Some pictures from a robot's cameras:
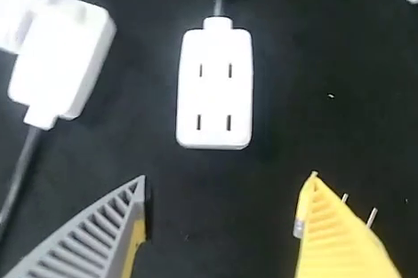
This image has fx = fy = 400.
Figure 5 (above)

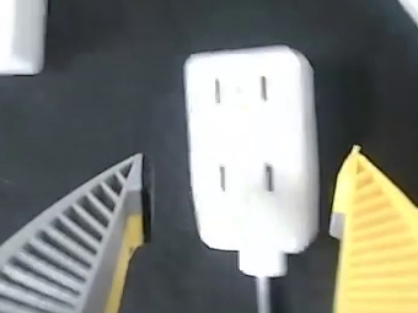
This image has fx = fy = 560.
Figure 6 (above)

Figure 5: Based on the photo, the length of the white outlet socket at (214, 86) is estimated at 2 in.
